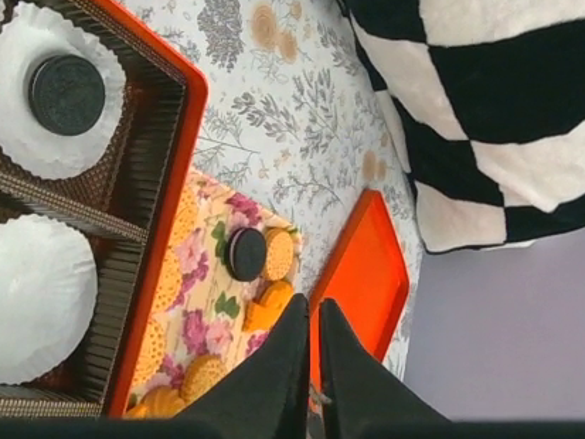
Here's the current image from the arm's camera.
1. Judging from the image, how far is point x=531, y=350 from point x=245, y=313 (inches)?
21.9 inches
2. Distance of point x=245, y=313 from the lens (inches)?
The depth is 21.3 inches.
3. In this image, which is closer: point x=531, y=350 or point x=55, y=128?
I'd say point x=55, y=128.
4. Is the distance from the camera to point x=495, y=220 greater than the distance to point x=303, y=187? Reply YES or NO.
YES
5. Not the pixel distance, the real one: how far is point x=520, y=88 from point x=55, y=128 (inches)?
Around 17.0 inches, point to point.
6. So how far away from us is point x=520, y=88 in this picture (inches)?
Depth: 23.0 inches.
7. depth from camera for point x=357, y=12
Answer in inches.
It's about 23.2 inches away.
8. Tell me the distance between point x=303, y=187 and point x=357, y=12. Answer in inches.
Around 7.1 inches, point to point.
